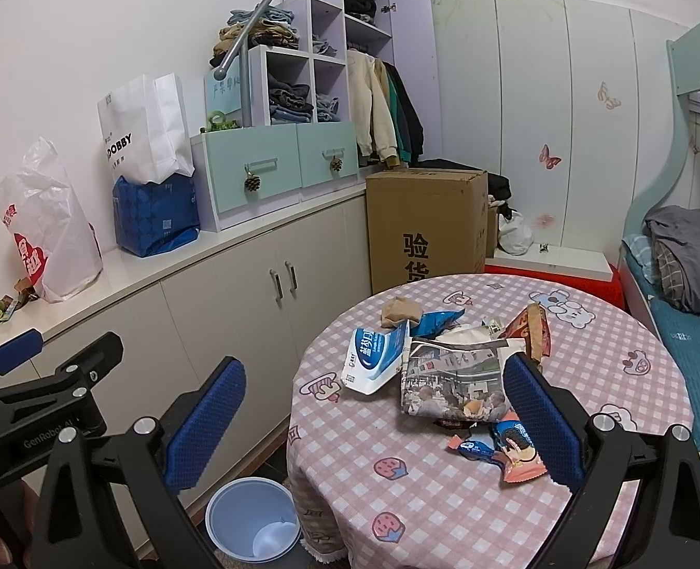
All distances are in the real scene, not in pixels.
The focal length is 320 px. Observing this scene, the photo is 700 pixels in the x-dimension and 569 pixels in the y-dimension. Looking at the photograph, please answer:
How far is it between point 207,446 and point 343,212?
118.0cm

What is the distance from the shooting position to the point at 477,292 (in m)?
0.570

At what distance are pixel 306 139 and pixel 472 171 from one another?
69.0cm

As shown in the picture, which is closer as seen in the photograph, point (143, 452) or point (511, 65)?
point (143, 452)

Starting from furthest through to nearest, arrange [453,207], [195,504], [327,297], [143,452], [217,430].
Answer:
[327,297] > [453,207] > [195,504] > [217,430] > [143,452]

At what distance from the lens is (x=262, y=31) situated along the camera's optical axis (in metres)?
0.841

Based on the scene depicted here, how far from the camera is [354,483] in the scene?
26.3 centimetres

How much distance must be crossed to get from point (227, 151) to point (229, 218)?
204 millimetres

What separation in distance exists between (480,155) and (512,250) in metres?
0.570

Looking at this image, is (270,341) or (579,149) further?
(579,149)

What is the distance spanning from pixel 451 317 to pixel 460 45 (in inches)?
66.99

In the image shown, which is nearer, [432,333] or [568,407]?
[568,407]

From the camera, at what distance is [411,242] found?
125.7cm

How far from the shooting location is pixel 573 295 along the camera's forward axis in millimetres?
503

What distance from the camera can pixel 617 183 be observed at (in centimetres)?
119.5

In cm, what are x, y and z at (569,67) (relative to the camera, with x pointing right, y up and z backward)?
(112.1, 112.3, -107.7)

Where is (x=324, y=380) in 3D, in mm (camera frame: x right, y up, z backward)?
(-35, -125, -405)

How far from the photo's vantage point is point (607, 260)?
1.386 meters

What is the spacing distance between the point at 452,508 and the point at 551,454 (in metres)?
0.221

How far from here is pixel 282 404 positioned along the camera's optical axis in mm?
1103

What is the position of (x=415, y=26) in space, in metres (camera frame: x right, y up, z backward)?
(0.339, 1.450, -1.342)

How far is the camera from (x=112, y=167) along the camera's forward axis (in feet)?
2.332

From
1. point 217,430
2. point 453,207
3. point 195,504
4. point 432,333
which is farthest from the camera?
point 453,207
